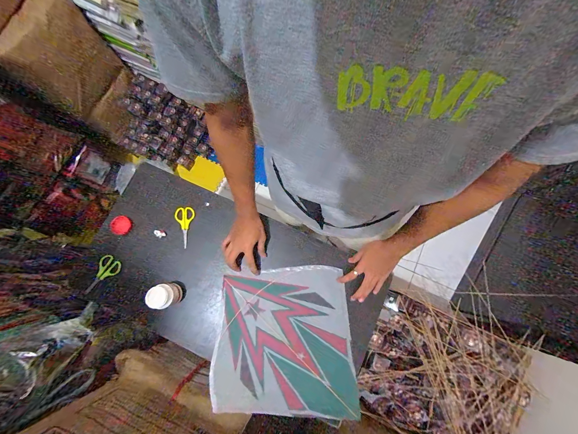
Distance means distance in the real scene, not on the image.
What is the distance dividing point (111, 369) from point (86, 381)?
6.2 centimetres

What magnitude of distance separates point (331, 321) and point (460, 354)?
544mm

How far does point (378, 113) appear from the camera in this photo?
232 mm

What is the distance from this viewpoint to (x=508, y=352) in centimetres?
85.1

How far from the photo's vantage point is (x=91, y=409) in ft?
2.01

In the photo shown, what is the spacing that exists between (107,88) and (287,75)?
56.43 inches

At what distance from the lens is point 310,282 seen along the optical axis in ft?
2.22

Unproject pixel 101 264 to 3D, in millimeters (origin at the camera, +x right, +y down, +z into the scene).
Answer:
(-498, 127, 669)

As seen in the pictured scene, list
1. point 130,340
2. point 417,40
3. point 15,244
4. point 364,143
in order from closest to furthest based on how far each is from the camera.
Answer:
point 417,40
point 364,143
point 130,340
point 15,244

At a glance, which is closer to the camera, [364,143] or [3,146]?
[364,143]

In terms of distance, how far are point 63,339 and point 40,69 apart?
0.96m

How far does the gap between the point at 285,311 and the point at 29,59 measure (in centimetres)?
121.5

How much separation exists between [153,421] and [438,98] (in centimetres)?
94.8

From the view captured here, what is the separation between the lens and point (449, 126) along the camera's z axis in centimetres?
21.8

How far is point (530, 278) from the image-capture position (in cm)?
85.0

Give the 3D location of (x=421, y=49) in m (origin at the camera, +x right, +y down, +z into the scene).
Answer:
(0.092, -0.117, 0.175)

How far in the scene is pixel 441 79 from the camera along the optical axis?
186 millimetres

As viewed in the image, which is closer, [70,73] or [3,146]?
[3,146]

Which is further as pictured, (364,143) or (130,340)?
(130,340)

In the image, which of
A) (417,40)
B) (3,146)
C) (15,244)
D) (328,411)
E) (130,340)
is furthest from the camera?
(15,244)

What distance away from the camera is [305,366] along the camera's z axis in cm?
63.2

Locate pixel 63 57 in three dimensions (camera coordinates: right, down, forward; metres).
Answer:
(-0.908, -0.640, 1.010)

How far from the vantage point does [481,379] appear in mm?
821
